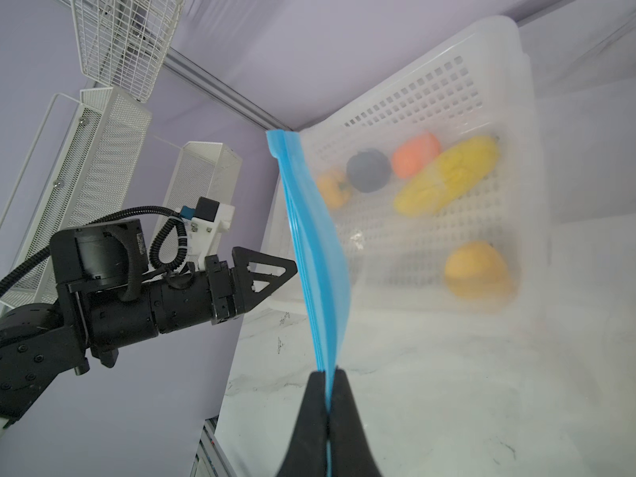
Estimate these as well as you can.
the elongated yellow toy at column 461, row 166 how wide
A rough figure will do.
0.06m
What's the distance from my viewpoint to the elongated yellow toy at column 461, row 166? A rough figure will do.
0.32m
